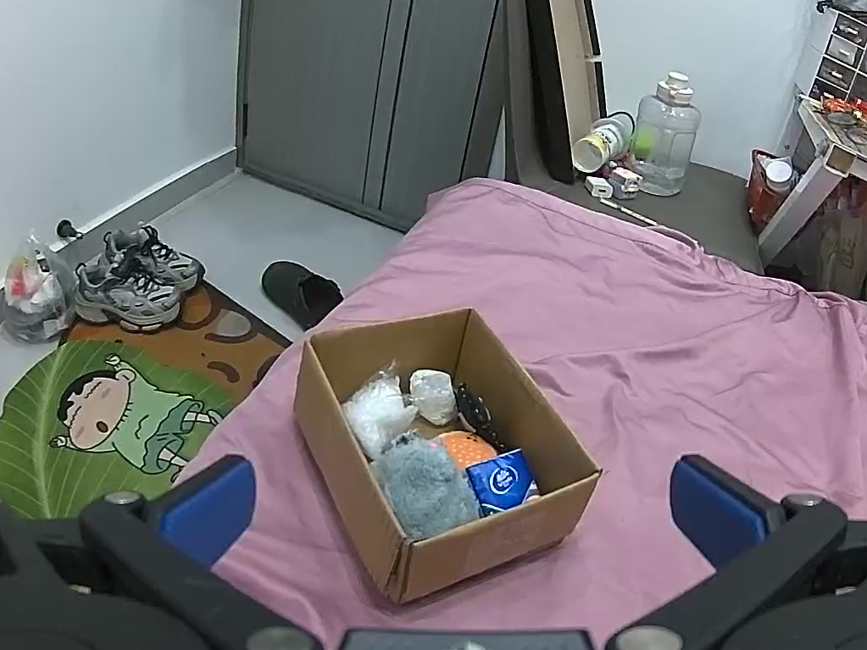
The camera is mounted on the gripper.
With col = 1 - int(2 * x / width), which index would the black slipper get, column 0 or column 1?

Column 1

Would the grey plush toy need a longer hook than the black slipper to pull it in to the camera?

No

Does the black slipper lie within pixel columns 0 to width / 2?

Yes

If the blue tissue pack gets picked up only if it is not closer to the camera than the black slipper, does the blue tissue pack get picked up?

No

